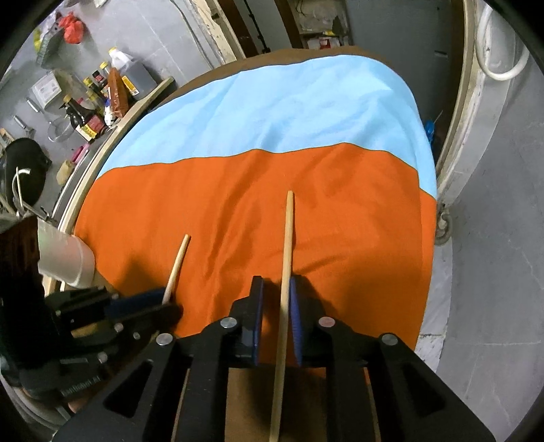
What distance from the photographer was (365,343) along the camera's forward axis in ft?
0.212

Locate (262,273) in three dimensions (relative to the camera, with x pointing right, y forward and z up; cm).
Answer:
(-0.7, 13.0, -2.8)

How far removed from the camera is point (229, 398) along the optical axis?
0.313 feet

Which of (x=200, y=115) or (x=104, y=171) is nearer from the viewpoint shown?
(x=200, y=115)

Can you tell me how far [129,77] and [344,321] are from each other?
808 millimetres

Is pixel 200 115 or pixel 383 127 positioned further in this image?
pixel 200 115

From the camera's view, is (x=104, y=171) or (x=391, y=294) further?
(x=104, y=171)

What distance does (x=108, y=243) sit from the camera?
19.7 centimetres

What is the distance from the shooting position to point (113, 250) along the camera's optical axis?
7.43 inches

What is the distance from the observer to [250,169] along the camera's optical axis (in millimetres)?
163

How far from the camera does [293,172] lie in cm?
15.0

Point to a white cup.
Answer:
[66, 260]

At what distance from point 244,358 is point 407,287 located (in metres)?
0.102

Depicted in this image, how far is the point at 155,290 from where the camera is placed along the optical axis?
0.460 feet

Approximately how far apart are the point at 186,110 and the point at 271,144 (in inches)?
6.86

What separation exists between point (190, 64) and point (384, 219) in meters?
0.717

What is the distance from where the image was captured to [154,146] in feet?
0.778

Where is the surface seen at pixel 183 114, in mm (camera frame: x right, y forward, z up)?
(-127, 243, 162)
